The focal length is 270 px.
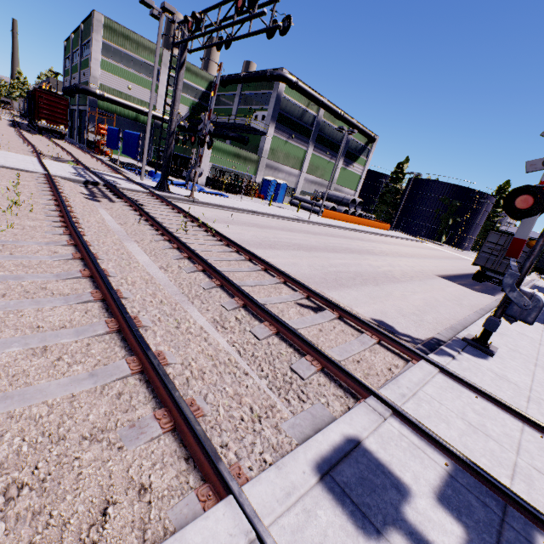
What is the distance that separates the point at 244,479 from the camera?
7.73 ft

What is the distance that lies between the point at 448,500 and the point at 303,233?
1658cm

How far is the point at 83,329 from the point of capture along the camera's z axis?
3691 mm

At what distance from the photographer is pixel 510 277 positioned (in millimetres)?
6094

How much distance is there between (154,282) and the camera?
5.77m

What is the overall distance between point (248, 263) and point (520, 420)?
6.85m

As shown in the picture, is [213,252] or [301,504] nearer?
[301,504]

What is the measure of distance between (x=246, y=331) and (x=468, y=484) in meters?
3.45

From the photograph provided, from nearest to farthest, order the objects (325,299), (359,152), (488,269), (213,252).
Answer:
(325,299) → (213,252) → (488,269) → (359,152)

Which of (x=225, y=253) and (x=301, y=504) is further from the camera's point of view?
(x=225, y=253)

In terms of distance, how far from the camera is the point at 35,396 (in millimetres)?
2645

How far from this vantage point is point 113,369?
3162 millimetres

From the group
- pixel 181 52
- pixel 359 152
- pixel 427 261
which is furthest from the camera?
pixel 359 152

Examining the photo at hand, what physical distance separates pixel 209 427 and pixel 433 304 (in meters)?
10.2

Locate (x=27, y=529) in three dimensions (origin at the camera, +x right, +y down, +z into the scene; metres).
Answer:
(-1.60, 1.68, 1.78)

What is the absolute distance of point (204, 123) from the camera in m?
16.1

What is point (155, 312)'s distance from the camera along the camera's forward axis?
4598mm

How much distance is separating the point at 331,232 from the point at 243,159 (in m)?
16.9

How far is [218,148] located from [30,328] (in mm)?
31449

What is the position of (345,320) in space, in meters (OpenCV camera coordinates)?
(1.74, 1.14, 6.44)

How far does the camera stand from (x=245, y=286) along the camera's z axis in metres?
6.71

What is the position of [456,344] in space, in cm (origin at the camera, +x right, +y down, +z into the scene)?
(435, 172, 643)

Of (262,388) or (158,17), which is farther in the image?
(158,17)
